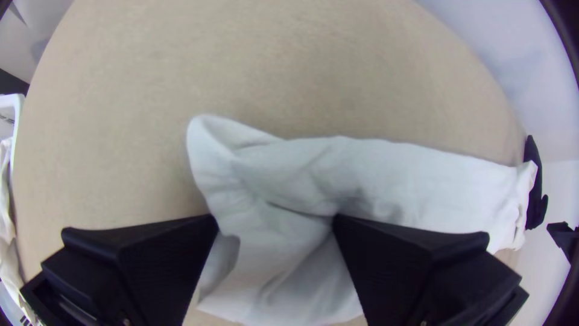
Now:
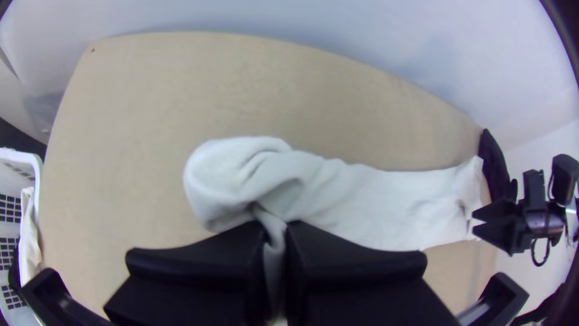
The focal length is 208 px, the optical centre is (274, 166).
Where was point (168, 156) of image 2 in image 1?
[193, 55]
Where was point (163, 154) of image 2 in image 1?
[184, 52]
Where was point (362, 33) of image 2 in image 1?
out of view
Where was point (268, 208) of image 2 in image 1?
moved
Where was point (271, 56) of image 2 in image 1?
out of view
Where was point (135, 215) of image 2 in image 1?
[113, 169]
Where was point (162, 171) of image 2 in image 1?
[177, 81]
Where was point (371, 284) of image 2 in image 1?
on the gripper
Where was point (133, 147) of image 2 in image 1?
[130, 43]
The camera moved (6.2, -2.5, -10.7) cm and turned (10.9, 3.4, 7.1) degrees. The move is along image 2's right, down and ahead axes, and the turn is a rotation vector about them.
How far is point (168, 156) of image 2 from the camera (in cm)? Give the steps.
Same point in image 1: (193, 55)
Lens distortion: too large to triangulate
Depth: about 21.5 cm
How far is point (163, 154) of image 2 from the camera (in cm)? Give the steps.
Same point in image 1: (184, 52)
Lens distortion: too large to triangulate
Depth: about 21.4 cm
